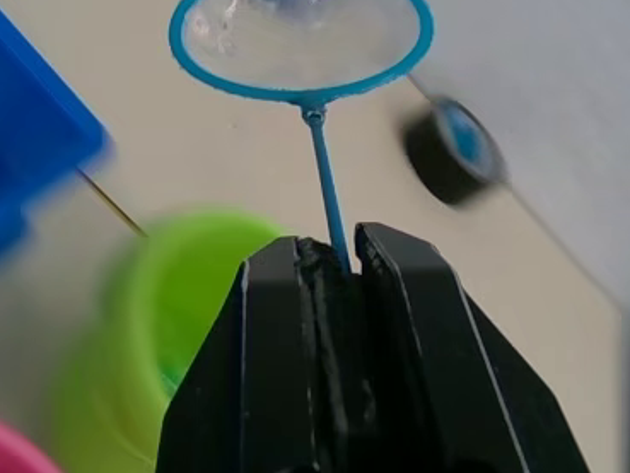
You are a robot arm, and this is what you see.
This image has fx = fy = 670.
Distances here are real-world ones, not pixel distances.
Q: Straight-line distance, the spot at pixel x=21, y=441 to the spot at pixel x=417, y=308?
A: Approximately 6in.
Q: Give me the range from the camera to the spot at pixel x=280, y=315.
A: Approximately 3in.
Q: Work out which of the spot at pixel x=374, y=398 and the spot at pixel x=434, y=127 is closer to the camera.
A: The spot at pixel x=374, y=398.
Q: Depth comparison between the spot at pixel x=615, y=96 and the spot at pixel x=282, y=323: which is farther?
A: The spot at pixel x=615, y=96.
Q: Given 7in, is the spot at pixel x=417, y=308 nearer the camera than that? True or false?
A: True.
